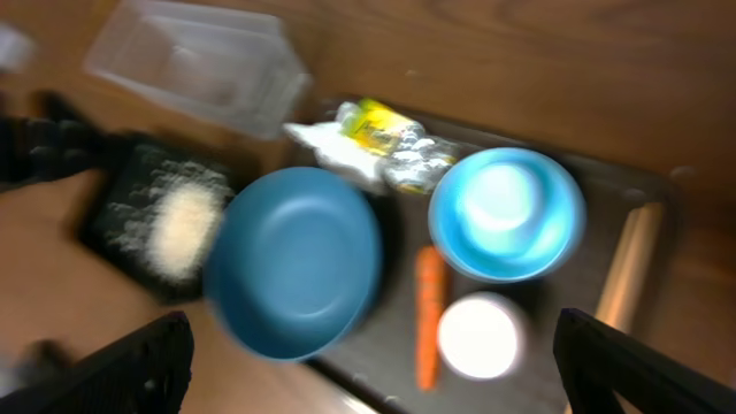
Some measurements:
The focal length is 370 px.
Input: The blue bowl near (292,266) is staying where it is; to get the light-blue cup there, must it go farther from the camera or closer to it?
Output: farther
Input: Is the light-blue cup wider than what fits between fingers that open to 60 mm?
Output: yes
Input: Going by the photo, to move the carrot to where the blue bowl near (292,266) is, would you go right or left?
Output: left
